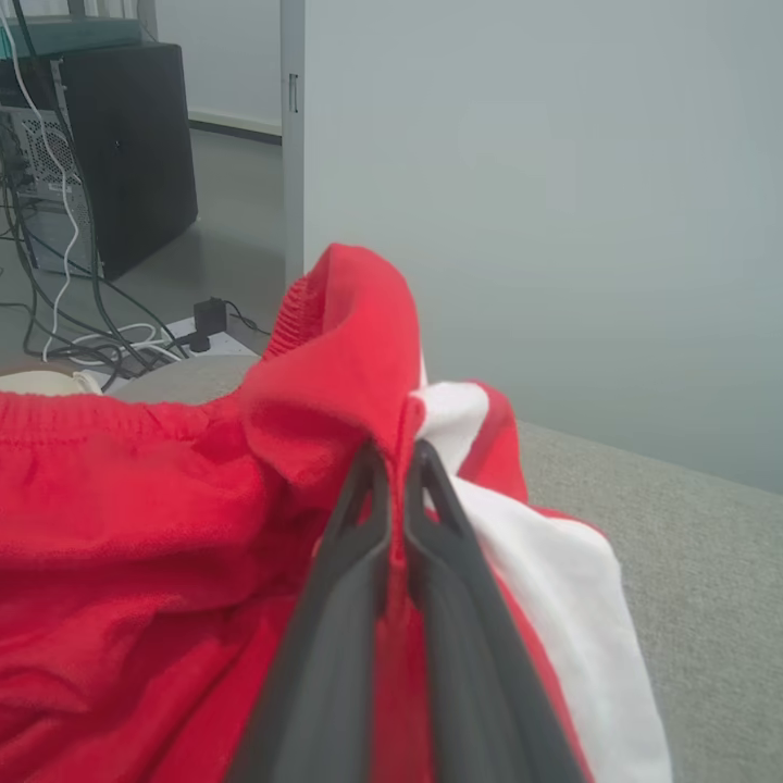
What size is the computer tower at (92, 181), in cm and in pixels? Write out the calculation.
Real span ≈ 45.1 cm
Edge pixels: (78, 51), (102, 275)
Span in pixels = √((102 - 78)² + (275 - 51)²) = 225 px
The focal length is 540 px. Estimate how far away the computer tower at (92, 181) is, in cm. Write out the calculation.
Distance from the camera = focal length × real span / span in pixels = 540 × 45.1 / 225 = 108.2 cm
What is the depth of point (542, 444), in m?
0.32
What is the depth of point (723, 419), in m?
0.56
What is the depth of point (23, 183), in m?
1.13
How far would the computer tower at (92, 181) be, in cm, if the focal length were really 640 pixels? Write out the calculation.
Distance from the camera = focal length × real span / span in pixels = 640 × 45.1 / 225 = 128.3 cm
